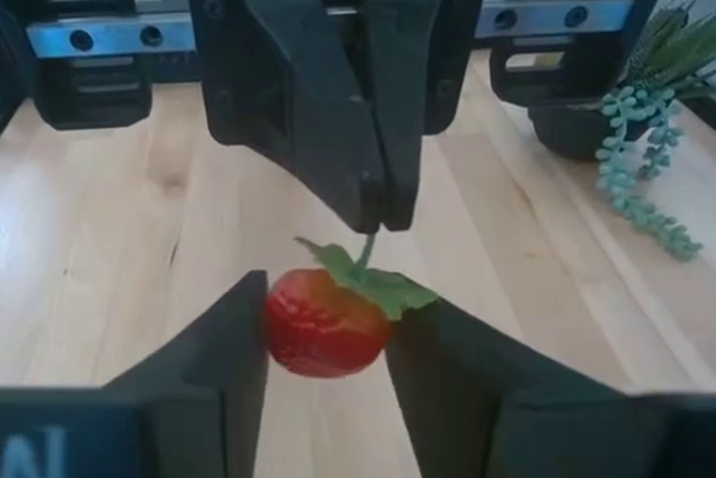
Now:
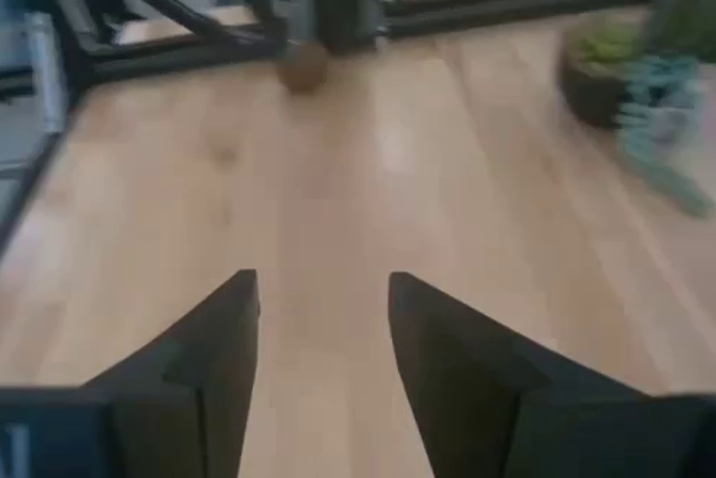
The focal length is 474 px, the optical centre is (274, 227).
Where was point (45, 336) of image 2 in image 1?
out of view
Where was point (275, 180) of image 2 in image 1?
[229, 210]
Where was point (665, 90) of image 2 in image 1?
[643, 125]
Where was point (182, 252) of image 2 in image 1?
[118, 293]
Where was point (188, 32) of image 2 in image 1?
hidden
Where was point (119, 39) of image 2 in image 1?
hidden
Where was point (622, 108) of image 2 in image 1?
[603, 143]
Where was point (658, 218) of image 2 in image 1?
[644, 259]
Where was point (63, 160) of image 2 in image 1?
out of view
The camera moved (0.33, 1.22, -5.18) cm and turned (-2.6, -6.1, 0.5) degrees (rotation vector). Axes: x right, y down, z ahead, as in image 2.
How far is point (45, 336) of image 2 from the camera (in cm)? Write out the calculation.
In image 1: out of view, so can't triangulate
Depth by eye: about 37.3 cm
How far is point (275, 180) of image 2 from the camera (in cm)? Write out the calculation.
In image 1: (229, 210)
Lens distortion: small
Without the rotation = (229, 210) rotated by (2.6, 6.1, -0.5) degrees = (279, 189)
Shift in y = 189 - 180 = 9 px, too small to triangulate
Depth by eye: about 45.0 cm
